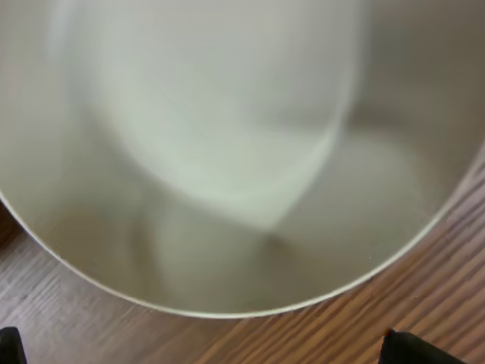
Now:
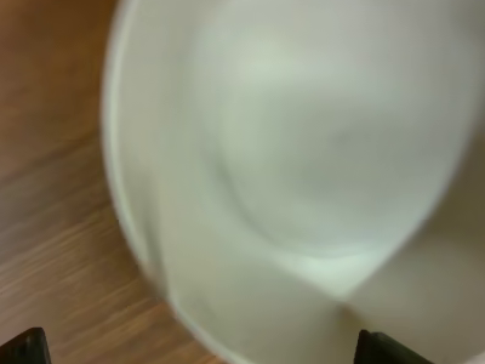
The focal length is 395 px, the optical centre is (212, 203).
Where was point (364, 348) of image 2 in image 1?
on the gripper
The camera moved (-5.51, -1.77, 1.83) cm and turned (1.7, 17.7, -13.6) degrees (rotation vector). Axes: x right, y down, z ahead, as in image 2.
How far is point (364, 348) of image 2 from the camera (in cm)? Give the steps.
Match in image 1: it moves with the camera, so can't triangulate
Estimated depth ~ 9.2 cm
